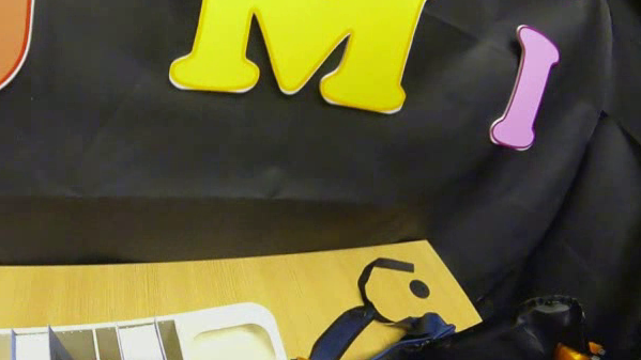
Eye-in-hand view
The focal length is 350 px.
Along the depth axis, the spot at pixel (322, 74) lies beyond the spot at pixel (168, 69) by 6.9cm.
In camera coordinates, the spot at pixel (466, 191) has a depth of 70.0cm.
The range from the camera to the spot at pixel (27, 142) is 28.9cm.
Of the two, the spot at pixel (201, 110) and the spot at pixel (324, 145), the farther is the spot at pixel (324, 145).
In camera coordinates, the spot at pixel (347, 71) has a depth of 40.3cm.
The estimated distance from the spot at pixel (347, 71) to the spot at pixel (466, 191) is 44.3cm.
The segment joining the spot at pixel (27, 142) and the spot at pixel (322, 74) has a length of 36.7cm.
